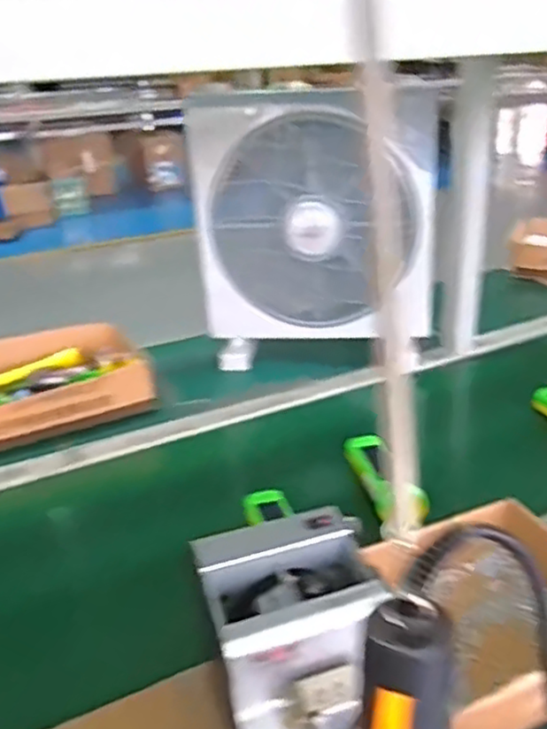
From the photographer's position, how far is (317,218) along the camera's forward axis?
3.473 feet

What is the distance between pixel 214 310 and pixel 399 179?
0.363 meters

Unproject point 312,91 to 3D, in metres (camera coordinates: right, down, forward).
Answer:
(0.059, -0.392, 1.029)

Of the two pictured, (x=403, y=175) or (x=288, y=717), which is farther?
(x=403, y=175)

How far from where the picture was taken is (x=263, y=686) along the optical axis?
1.604 ft

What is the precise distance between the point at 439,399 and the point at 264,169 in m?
0.460

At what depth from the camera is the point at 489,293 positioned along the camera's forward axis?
1.515m

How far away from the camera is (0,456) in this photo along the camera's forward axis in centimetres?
95.1

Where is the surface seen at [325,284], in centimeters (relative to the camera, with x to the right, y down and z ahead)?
(8.7, -12.9, 113.5)

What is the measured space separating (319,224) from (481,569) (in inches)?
23.22

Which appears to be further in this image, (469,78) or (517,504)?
(469,78)

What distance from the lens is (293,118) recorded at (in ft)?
3.437

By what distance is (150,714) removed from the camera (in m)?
0.585

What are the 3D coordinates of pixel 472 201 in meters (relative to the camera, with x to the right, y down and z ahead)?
(0.315, -0.256, 1.083)

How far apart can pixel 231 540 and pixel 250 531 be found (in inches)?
0.70

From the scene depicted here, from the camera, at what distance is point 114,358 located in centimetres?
107.7

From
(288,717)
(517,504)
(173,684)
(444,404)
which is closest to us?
(288,717)

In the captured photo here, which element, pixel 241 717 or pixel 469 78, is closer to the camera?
pixel 241 717

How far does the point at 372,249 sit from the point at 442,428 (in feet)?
1.037

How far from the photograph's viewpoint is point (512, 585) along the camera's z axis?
661mm

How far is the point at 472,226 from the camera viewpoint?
1.101 meters

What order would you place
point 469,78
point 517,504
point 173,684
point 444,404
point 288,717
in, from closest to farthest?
point 288,717, point 173,684, point 517,504, point 469,78, point 444,404

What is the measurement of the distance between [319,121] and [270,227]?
174 mm
